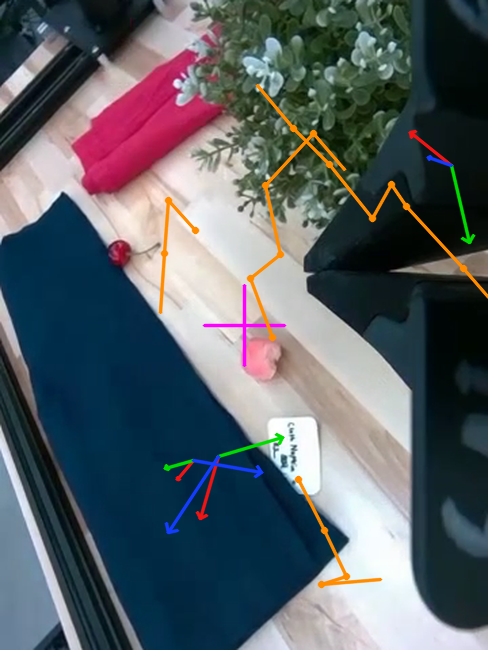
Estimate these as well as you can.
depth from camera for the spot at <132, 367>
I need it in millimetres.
379 millimeters

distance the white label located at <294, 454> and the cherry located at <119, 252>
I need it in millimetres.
258 millimeters

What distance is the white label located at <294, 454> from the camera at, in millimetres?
295 millimeters

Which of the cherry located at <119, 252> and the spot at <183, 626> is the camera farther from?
The cherry located at <119, 252>

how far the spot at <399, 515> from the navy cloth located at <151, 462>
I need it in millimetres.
181 millimeters

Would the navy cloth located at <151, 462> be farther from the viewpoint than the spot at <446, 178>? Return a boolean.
True

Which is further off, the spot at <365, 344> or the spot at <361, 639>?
The spot at <365, 344>

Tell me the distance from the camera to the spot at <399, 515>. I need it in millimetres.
257 millimeters

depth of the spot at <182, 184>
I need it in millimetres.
442 millimeters

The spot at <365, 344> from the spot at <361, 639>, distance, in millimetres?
173 millimeters

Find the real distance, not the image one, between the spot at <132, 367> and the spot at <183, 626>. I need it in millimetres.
192 millimeters

